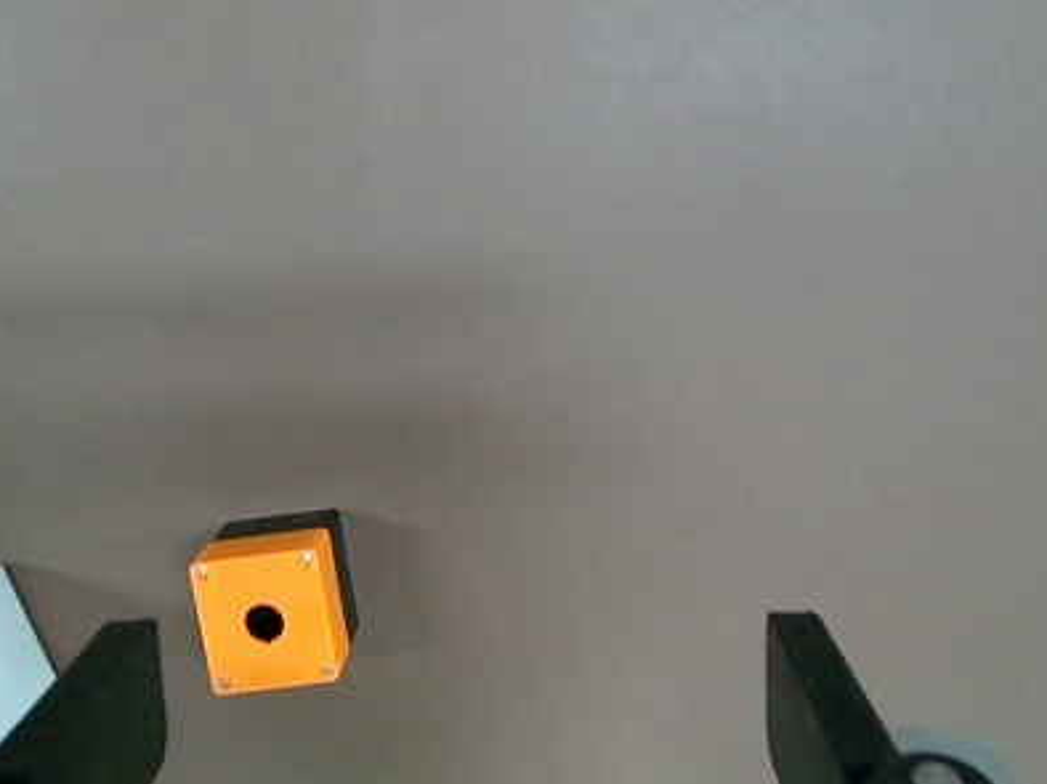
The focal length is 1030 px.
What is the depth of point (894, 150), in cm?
58.7
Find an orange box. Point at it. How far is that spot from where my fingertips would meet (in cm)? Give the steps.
Where the fingertips would meet: pixel (464, 631), depth ≈ 16.4 cm
Orange box: pixel (275, 596), depth ≈ 56.0 cm
Ahead = object depth - fingertip depth = 56.0 - 16.4 = 39.6 cm
Right of the fingertips ≈ -13.0 cm
Down from the fingertips ≈ 12.6 cm
Total distance = √(ahead² + right² + down²) = √(39.6² + (-13.0)² + 12.6²) = 43.5 cm
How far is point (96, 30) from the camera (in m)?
0.59
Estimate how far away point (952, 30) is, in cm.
57.8
